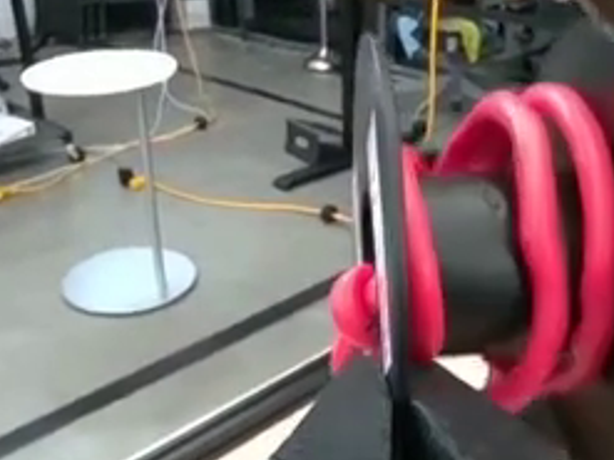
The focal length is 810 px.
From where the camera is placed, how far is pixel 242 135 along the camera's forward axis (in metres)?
3.679

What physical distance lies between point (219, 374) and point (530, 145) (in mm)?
1952

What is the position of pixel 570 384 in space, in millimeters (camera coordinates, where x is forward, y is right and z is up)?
(129, 42, -25)

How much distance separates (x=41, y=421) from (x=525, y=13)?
5.194ft

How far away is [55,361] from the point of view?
6.828 ft

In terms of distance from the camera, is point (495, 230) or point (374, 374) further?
point (495, 230)

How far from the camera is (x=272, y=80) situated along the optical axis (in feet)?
14.543

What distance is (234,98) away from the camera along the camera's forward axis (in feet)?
13.772

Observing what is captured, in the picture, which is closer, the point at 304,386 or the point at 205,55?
the point at 304,386

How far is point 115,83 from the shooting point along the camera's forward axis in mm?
2048

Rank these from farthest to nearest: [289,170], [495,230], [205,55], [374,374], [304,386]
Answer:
[205,55]
[289,170]
[304,386]
[495,230]
[374,374]

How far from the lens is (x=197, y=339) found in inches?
85.36

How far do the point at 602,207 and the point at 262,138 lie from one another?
3551 mm

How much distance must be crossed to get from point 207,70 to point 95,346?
282.1cm

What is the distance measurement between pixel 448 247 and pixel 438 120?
3727 millimetres

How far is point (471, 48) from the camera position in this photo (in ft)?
11.794

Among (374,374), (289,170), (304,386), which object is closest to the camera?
(374,374)

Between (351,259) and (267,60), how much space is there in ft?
8.327

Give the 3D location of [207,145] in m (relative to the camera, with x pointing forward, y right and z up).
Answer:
(3.588, -0.442, 0.372)

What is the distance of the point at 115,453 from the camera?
5.736ft

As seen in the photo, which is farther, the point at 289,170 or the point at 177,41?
the point at 177,41

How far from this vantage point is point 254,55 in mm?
4959

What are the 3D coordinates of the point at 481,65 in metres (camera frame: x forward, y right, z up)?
(3.615, 0.774, 0.728)
